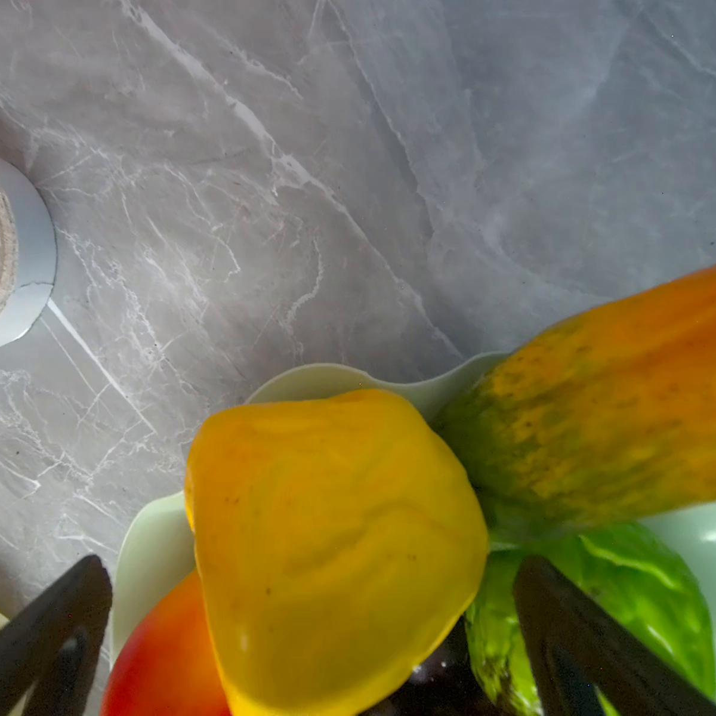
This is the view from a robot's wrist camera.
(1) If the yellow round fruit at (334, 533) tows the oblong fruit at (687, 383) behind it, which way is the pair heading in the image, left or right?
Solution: left
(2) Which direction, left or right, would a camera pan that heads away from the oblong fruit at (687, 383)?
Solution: left
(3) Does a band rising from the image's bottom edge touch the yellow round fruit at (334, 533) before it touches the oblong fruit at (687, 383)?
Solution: yes
